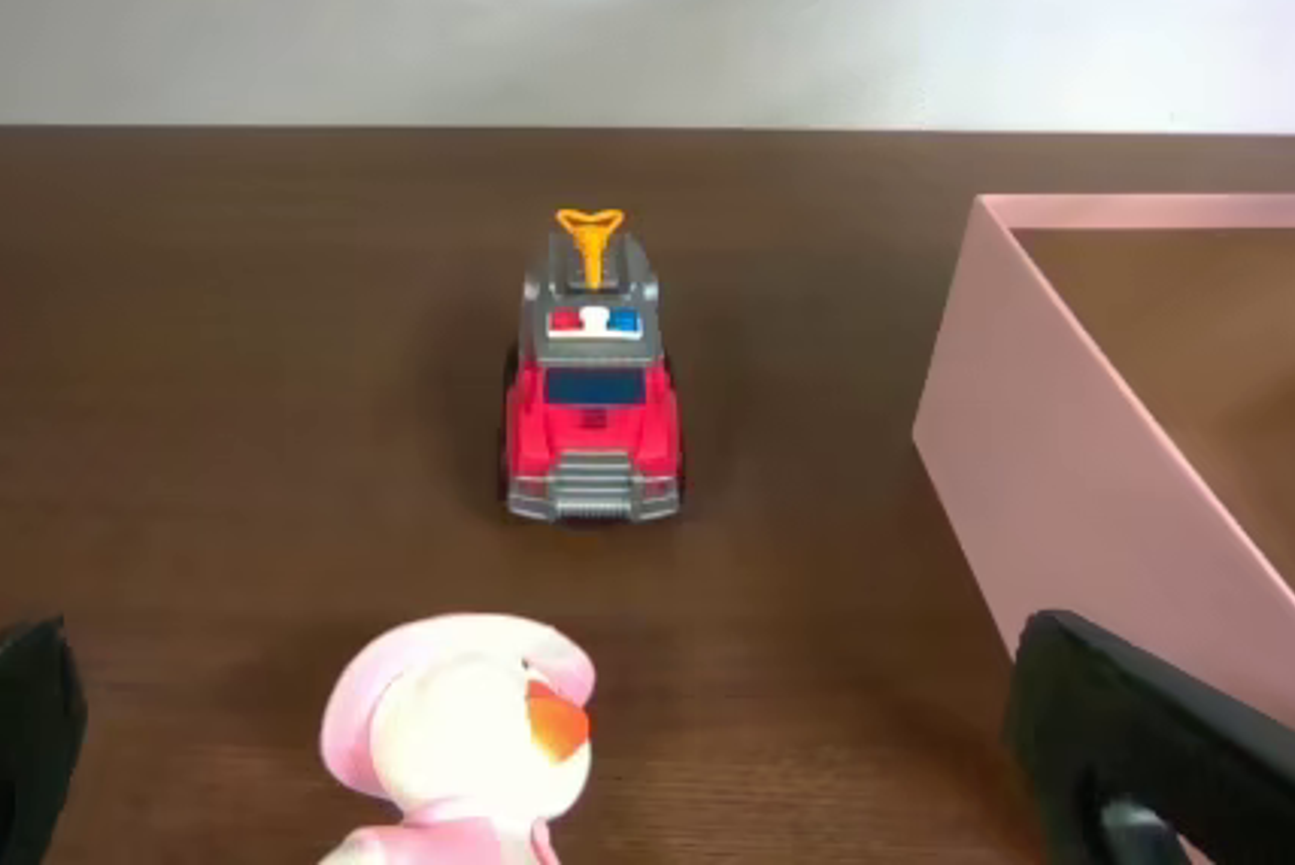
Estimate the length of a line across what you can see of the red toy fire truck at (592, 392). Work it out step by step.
Physical size: about 10.7 cm
Edges: (592, 213), (592, 517)
Size in pixels = 517 - 213 = 304 px
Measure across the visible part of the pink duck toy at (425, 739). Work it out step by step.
Physical size: about 6.8 cm
Edges: (322, 739), (586, 739)
Size in pixels = 586 - 322 = 264 px
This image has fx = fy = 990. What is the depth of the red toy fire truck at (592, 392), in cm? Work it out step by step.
Distance = focal length * physical size / size in pixels = 990 * 10.7 / 304 = 34.8 cm
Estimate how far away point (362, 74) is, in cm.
61.6
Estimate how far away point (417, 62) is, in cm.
61.1
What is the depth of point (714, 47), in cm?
60.0
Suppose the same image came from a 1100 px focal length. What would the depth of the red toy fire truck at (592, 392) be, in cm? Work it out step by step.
Distance = focal length * physical size / size in pixels = 1100 * 10.7 / 304 = 38.7 cm
